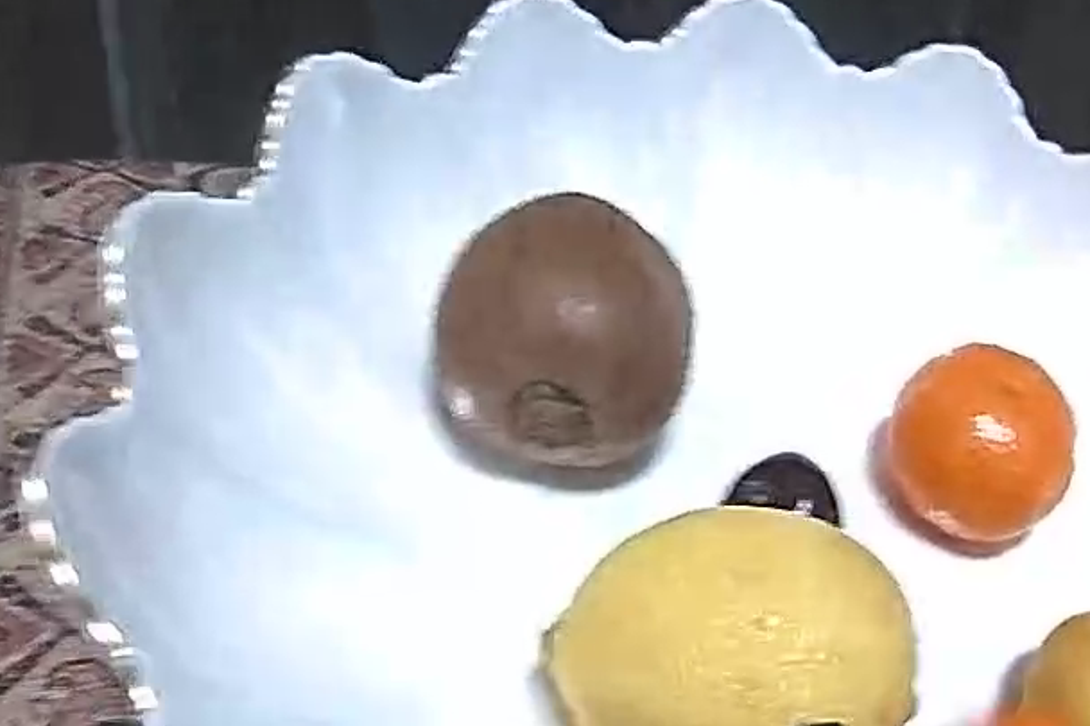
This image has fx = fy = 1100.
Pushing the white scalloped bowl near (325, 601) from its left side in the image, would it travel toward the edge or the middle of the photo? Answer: the middle
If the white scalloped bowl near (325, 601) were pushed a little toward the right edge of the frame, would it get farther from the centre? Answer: no
